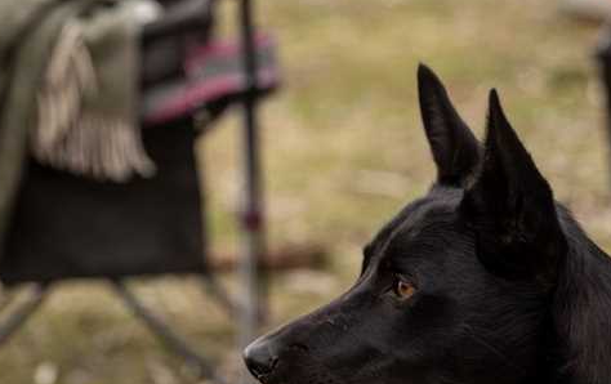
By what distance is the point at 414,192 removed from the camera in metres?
15.1

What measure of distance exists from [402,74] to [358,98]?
1083 millimetres

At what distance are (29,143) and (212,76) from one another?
62cm

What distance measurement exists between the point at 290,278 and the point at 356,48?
7982mm

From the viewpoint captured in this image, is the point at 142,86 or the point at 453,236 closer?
the point at 453,236

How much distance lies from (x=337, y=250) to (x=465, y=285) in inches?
335

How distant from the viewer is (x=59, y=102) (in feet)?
33.0

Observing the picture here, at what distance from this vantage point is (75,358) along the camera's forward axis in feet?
38.8

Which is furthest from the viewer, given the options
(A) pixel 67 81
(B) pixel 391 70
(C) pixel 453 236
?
(B) pixel 391 70

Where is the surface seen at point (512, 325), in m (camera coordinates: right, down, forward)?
(0.33, 0.21, 5.18)

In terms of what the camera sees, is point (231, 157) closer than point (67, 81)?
No

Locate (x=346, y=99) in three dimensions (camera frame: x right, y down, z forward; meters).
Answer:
(0.23, -0.52, 18.68)

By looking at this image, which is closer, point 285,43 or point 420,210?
point 420,210

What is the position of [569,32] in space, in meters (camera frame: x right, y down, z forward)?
(1.69, -1.02, 21.08)

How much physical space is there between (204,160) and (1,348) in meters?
5.07

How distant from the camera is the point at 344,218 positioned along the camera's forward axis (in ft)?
48.1

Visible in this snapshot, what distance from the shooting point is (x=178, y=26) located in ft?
33.6

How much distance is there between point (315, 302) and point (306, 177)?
341cm

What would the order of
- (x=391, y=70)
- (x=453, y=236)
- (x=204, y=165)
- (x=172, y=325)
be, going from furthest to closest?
1. (x=391, y=70)
2. (x=204, y=165)
3. (x=172, y=325)
4. (x=453, y=236)

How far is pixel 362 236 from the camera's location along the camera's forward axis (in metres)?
14.1

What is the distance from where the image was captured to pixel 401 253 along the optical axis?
5393mm

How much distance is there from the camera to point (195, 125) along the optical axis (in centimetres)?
1033

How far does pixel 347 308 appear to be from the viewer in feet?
18.1
